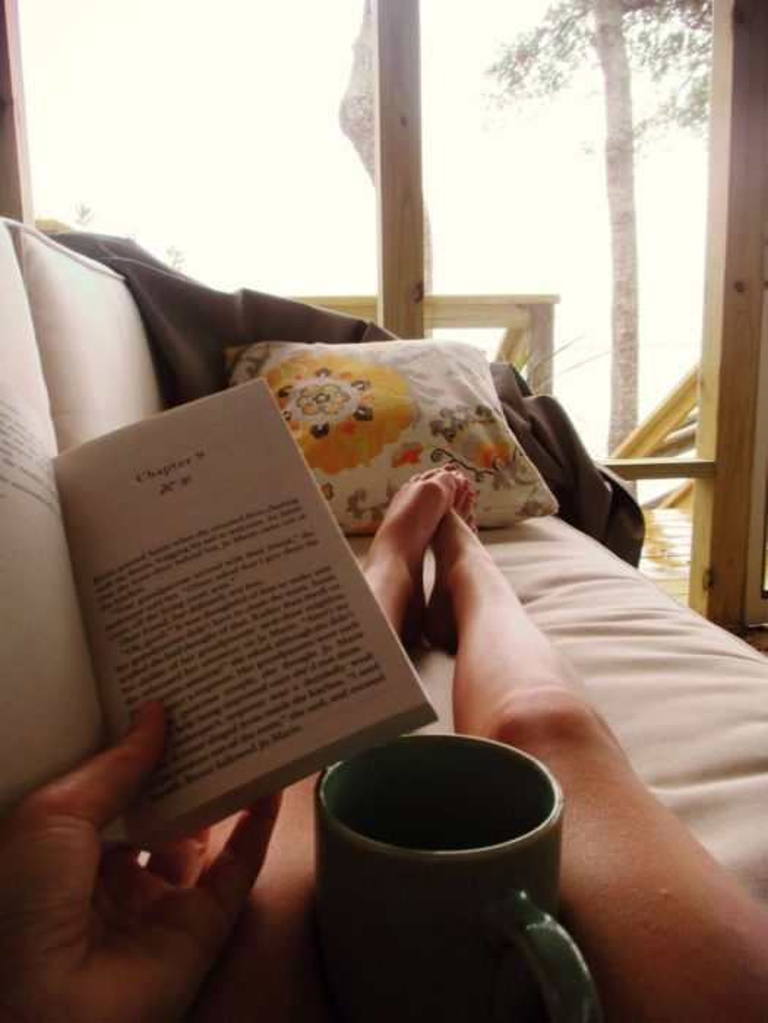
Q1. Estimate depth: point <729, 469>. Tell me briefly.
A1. The depth of point <729, 469> is 1684 mm.

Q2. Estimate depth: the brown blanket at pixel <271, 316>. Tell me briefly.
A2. The depth of the brown blanket at pixel <271, 316> is 1357 mm.

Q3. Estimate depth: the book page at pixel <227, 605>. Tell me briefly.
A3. The depth of the book page at pixel <227, 605> is 515 mm.

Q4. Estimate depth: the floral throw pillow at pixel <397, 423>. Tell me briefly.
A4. The depth of the floral throw pillow at pixel <397, 423> is 1157 mm.

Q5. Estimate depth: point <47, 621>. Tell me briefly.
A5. The depth of point <47, 621> is 510 mm.

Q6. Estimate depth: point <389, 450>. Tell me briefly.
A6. The depth of point <389, 450> is 1150 mm.

